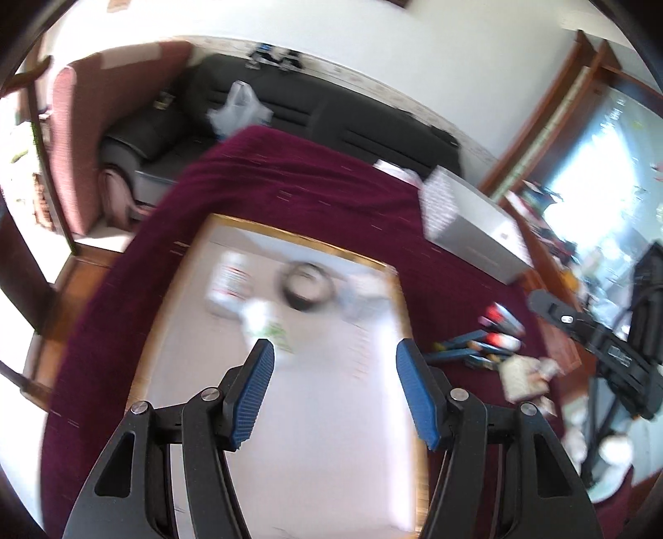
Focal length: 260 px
Which is farther from the spot the photo was taken from, the surface at (545, 283) or the surface at (452, 105)? the surface at (452, 105)
How far back from the lens is the surface at (527, 217)? about 1092 mm
Could you estimate how far the surface at (170, 202) is from the camera? about 274 mm
